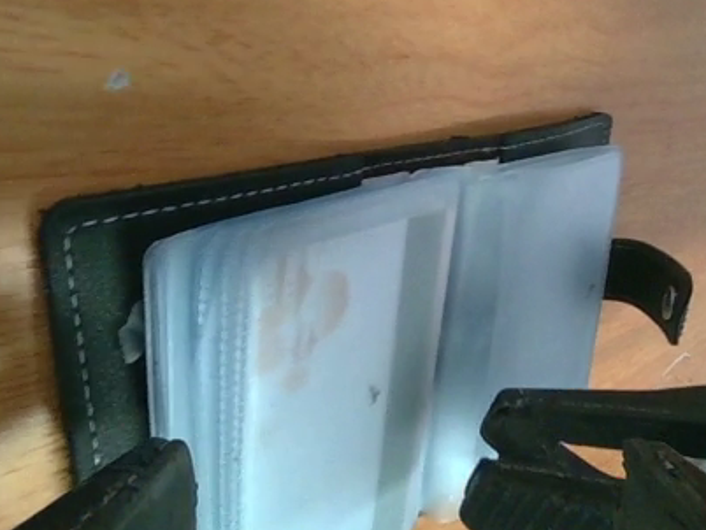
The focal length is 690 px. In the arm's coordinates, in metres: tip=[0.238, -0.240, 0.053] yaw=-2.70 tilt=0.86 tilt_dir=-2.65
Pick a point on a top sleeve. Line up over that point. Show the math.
Top sleeve: pixel (309, 348)
Where the gripper would land: (261, 385)
Offset right in the image ≈ 0.011 m
Offset up in the image ≈ 0.002 m
Image right, in the arm's axes = (cos(yaw), sin(yaw)) = (cos(-2.70), sin(-2.70)) = (-0.904, -0.427)
Image up, in the arm's axes = (-sin(yaw), cos(yaw)) = (0.427, -0.904)
Move = offset right × image right + offset up × image up = 0.011 × (-0.904, -0.427) + 0.002 × (0.427, -0.904) = (-0.009, -0.007) m
New position = tip + move = (0.238, -0.240) + (-0.009, -0.007) = (0.229, -0.247) m
Length of the move = √((-0.009)² + (-0.007)²) = 0.011 m
Lined up before moving (within 0.02 m)? 0.011 < 0.02, so yes
